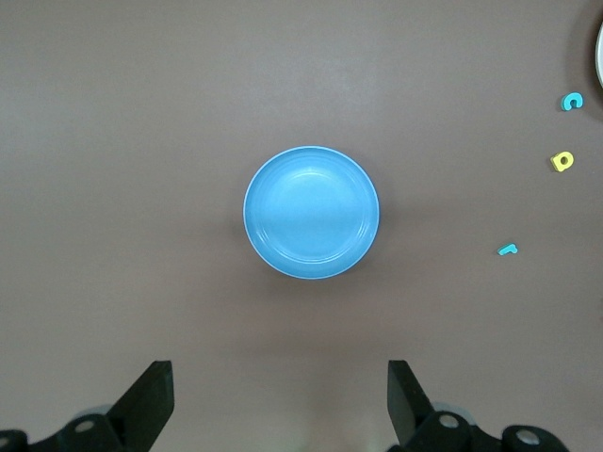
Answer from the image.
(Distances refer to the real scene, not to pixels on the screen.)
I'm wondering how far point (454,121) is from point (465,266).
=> 8.6 in.
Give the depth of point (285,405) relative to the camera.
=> 24.8 in.
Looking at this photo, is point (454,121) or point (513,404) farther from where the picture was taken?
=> Point (513,404).
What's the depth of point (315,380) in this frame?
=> 24.3 in.
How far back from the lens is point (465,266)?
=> 22.1 in.
